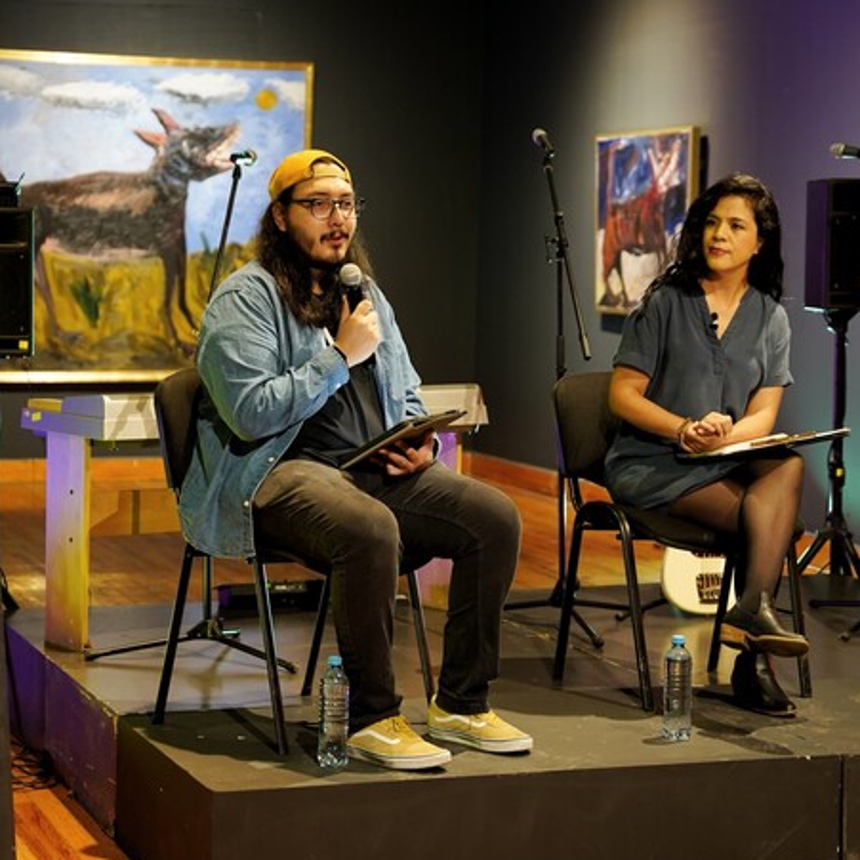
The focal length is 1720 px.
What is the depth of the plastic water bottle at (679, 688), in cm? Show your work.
Edge pixels: (678, 634), (677, 742)
True size ≈ 23.2 cm
Size in the image = √((678 − 677)² + (742 − 634)²) = 108 px
Distance from the camera = focal length × true size / size in the image = 1720 × 23.2 / 108 = 369.5 cm
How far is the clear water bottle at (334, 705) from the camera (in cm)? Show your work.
Edge pixels: (333, 655), (331, 770)
True size ≈ 23.1 cm
Size in the image = √((333 − 331)² + (770 − 655)²) = 115 px
Distance from the camera = focal length × true size / size in the image = 1720 × 23.1 / 115 = 345.5 cm
